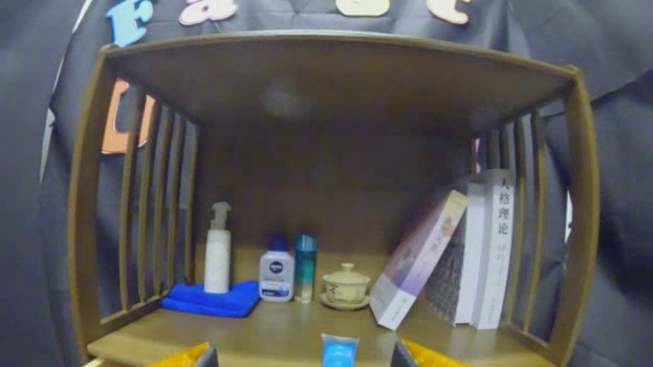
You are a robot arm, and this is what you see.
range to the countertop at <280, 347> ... 34.4cm
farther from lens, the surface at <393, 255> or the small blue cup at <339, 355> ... the surface at <393, 255>
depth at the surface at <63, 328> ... 90.2cm
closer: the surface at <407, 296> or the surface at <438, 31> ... the surface at <407, 296>
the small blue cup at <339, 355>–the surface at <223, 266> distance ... 33.4cm
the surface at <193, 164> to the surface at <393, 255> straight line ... 40.7cm
